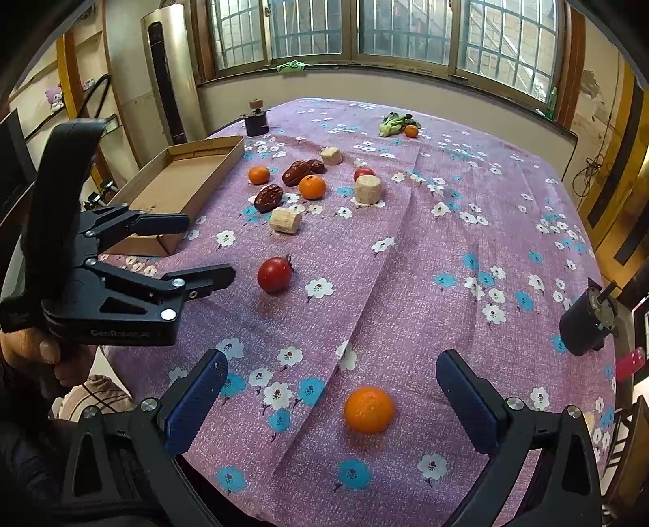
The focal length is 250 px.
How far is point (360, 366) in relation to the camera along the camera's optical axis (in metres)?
0.188

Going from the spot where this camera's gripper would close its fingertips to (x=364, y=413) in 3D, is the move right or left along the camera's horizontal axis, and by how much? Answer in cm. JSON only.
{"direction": "right", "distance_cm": 2.1}

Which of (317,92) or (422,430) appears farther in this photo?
(317,92)

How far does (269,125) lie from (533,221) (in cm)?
63.6

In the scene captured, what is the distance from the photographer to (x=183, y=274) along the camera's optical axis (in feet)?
0.430

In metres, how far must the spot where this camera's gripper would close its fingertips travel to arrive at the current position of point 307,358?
0.068

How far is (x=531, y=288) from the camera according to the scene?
0.730 feet

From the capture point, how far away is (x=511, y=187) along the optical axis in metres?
0.363

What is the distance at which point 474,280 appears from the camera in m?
0.231

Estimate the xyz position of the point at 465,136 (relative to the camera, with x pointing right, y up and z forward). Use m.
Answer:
(0.359, 0.382, 0.520)

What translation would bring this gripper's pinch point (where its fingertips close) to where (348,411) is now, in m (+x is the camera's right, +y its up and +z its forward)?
(0.010, -0.051, 0.019)

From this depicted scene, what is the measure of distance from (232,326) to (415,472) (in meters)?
0.192

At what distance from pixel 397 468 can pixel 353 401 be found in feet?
0.204

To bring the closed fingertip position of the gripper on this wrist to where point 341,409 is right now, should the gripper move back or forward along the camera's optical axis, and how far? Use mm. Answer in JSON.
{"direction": "forward", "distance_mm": 36}

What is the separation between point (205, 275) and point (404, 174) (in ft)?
1.045

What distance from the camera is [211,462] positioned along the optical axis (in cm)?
12.8

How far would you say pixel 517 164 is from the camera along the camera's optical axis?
43.8cm

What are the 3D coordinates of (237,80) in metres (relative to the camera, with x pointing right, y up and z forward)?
(-0.724, 1.536, 1.368)

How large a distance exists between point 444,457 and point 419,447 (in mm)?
22

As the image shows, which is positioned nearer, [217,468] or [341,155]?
[217,468]

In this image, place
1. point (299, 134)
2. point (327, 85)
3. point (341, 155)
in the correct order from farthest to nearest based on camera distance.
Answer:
point (327, 85) → point (299, 134) → point (341, 155)

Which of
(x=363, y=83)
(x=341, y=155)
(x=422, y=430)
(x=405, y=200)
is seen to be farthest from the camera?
(x=363, y=83)

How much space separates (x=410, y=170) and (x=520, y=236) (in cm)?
20.1

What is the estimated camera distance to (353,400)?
0.499 ft

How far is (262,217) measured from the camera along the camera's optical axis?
11.94 inches

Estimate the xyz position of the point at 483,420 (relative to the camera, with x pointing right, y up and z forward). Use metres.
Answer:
(0.051, -0.047, 0.062)

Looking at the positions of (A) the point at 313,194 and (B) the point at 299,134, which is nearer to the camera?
(A) the point at 313,194
